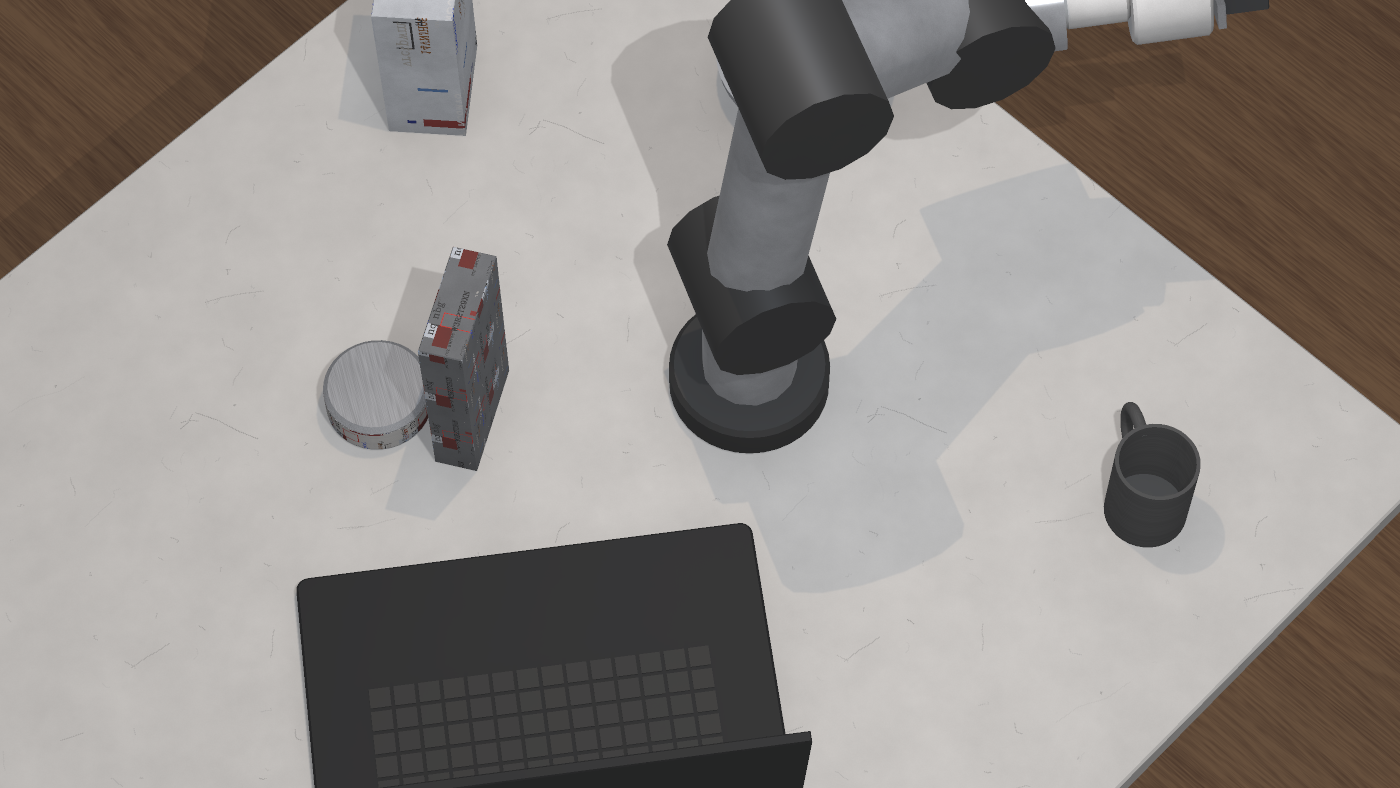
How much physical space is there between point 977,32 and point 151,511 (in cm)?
76.7

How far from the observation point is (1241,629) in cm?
263.4

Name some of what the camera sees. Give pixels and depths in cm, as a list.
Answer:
- laptop (550,670): 260.5 cm

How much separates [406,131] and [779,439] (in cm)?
43.2

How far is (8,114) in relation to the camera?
12.963 feet

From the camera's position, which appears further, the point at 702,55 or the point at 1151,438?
the point at 702,55

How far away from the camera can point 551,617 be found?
262.7cm

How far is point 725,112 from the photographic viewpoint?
2858mm

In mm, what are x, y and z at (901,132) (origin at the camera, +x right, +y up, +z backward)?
(169, 220, -2848)

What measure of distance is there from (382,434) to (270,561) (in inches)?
5.24

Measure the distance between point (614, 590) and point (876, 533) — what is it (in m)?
0.213

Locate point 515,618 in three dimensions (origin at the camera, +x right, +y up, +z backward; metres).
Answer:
(-0.143, -0.174, -2.627)

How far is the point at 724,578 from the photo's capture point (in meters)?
2.642

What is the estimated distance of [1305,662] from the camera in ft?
11.879

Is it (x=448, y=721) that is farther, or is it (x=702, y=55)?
(x=702, y=55)

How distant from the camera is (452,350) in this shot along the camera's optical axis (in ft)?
8.337

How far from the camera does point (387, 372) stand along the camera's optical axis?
8.867 feet

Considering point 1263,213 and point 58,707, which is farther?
point 1263,213
